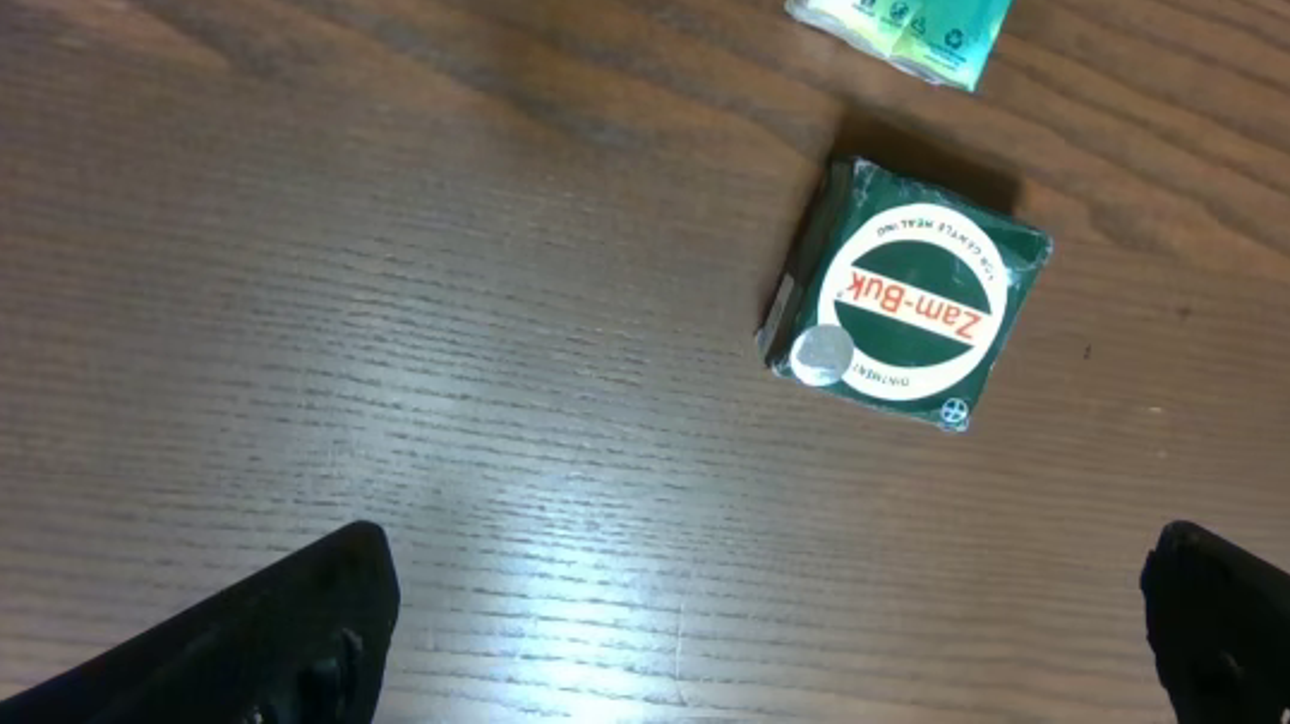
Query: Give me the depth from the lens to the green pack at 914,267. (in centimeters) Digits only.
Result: 20.6
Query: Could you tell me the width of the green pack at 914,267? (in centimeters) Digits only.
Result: 6.4
